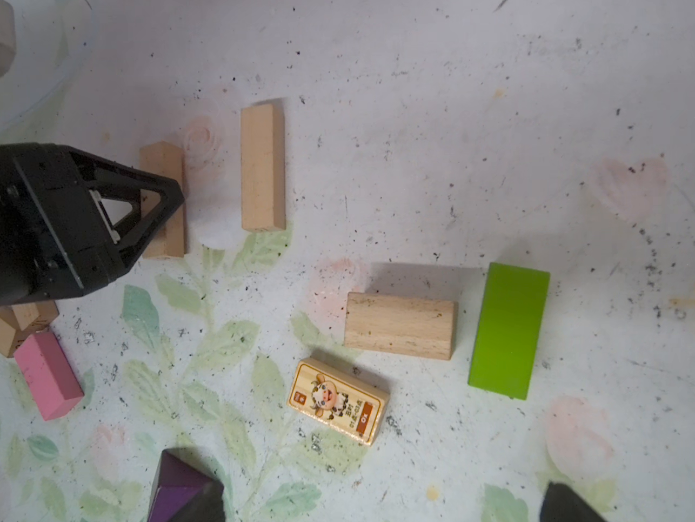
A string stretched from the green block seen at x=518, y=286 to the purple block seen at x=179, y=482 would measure 24.8 cm.
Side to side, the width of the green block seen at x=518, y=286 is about 2.9 cm.
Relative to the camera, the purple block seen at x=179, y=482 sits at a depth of 24.7 cm.
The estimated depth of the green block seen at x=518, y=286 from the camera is 18.0 cm.
